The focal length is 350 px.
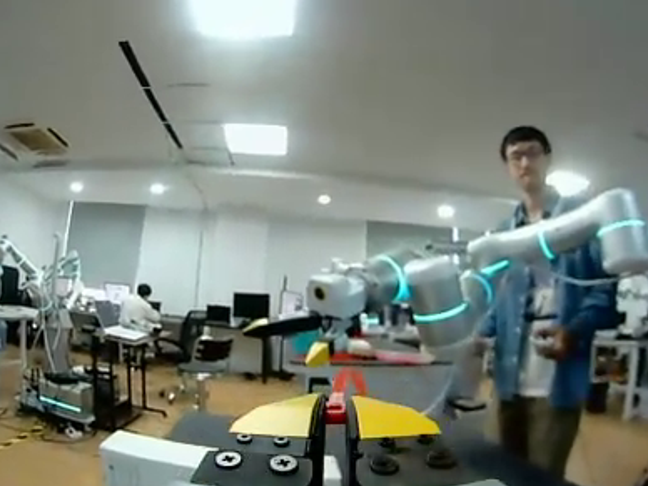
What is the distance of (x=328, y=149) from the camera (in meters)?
3.58

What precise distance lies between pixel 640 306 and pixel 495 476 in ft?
12.71

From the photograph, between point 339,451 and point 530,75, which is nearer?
point 339,451

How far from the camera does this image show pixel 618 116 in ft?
7.06

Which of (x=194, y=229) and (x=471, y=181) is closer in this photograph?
(x=471, y=181)

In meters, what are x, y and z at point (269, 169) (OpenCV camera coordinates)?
(-0.633, -0.852, 4.024)

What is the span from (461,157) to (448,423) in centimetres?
327.4

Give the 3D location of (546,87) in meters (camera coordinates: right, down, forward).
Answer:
(1.666, -1.185, 2.097)

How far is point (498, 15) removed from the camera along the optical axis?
60.56 inches

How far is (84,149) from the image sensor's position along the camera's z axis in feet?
10.98

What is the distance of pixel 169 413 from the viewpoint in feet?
8.93

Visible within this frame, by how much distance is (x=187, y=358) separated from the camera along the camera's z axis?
293.7cm

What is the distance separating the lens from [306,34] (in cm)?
191.5

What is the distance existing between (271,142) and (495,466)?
10.904ft

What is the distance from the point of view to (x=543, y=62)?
1.83 m

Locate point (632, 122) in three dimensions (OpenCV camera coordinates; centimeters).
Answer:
(279.9, -112.2, 217.4)

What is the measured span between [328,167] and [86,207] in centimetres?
422.3

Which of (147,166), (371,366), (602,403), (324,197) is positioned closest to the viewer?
(371,366)

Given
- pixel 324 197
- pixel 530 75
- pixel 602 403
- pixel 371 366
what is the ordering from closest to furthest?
pixel 371 366
pixel 530 75
pixel 602 403
pixel 324 197

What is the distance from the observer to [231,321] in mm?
4776

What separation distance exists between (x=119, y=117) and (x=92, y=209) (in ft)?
10.02

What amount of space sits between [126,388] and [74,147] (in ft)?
9.00

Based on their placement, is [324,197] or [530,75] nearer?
[530,75]
